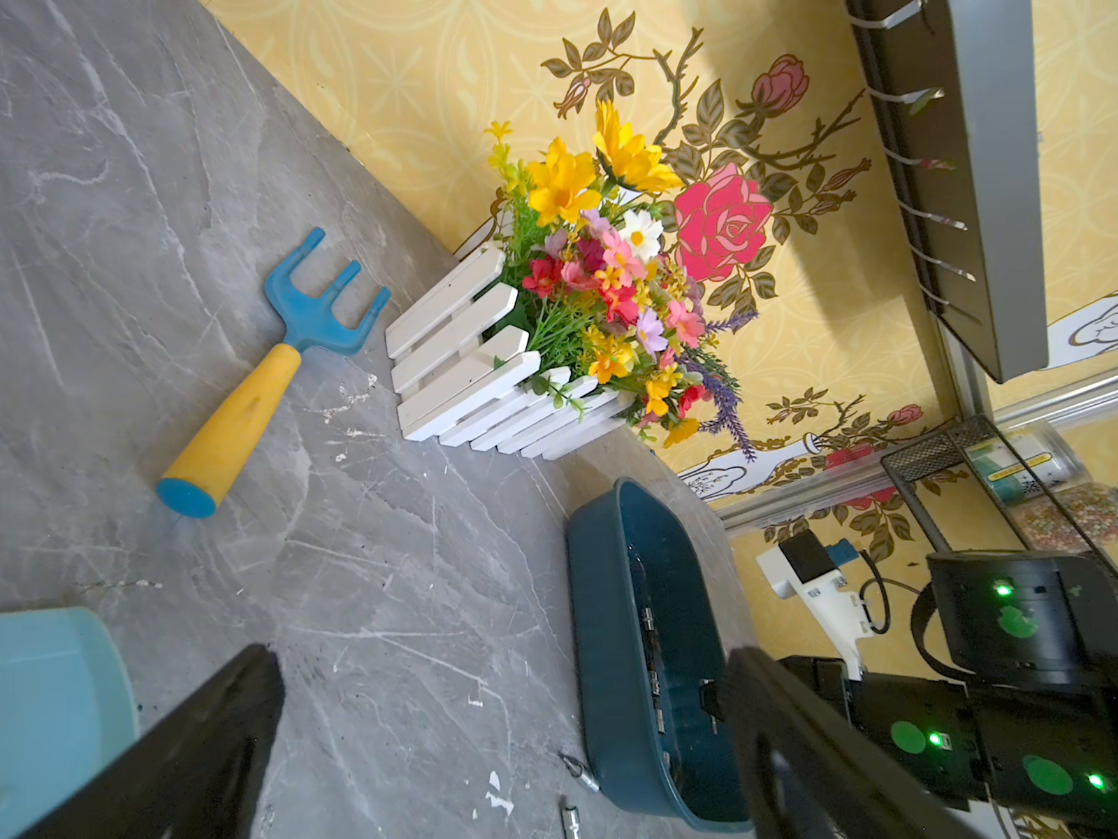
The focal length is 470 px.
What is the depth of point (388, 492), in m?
0.30
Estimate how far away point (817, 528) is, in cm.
83.1
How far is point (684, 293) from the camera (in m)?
0.35
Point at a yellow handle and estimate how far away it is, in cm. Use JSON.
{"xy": [195, 482], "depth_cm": 19.8}
